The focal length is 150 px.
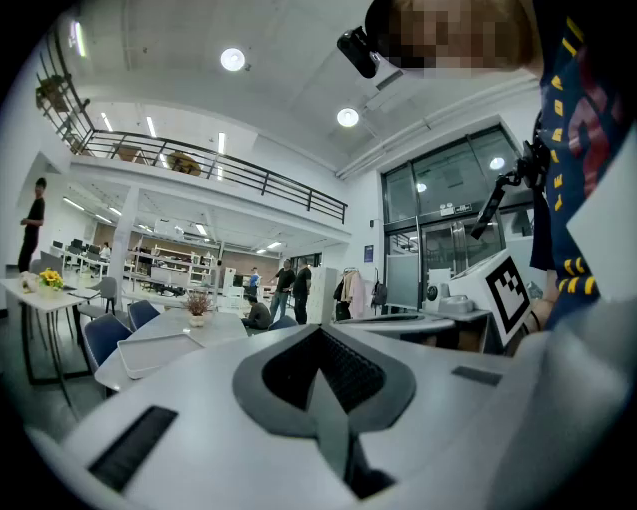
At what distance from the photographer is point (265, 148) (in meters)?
3.440

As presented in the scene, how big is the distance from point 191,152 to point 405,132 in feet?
16.426

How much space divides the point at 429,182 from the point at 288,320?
13.262ft

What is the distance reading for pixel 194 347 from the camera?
0.555 m

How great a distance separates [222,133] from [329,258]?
18.273 feet

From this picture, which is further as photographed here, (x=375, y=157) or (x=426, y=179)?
(x=375, y=157)

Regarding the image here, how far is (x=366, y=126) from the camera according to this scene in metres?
3.008

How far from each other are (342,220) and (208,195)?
3565mm

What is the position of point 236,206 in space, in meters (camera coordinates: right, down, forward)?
(-1.657, -0.978, 2.758)

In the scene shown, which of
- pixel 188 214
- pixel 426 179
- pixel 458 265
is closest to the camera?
pixel 458 265

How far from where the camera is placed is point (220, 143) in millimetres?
3960

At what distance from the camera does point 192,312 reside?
2.646ft

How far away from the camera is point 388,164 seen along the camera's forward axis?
11.604 feet

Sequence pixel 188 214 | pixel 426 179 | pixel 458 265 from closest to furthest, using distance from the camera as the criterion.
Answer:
pixel 458 265
pixel 426 179
pixel 188 214

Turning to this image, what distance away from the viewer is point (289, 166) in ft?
12.370

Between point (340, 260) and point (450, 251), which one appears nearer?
point (450, 251)

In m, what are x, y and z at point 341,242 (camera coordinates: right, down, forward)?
(0.688, -0.375, 4.474)

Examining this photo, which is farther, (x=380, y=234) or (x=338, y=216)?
(x=338, y=216)

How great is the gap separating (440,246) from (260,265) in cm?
613.7

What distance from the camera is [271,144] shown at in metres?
3.540

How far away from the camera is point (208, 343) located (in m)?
0.659

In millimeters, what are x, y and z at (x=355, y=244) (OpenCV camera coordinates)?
(1038, -295, 4164)

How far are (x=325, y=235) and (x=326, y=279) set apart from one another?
1316 mm
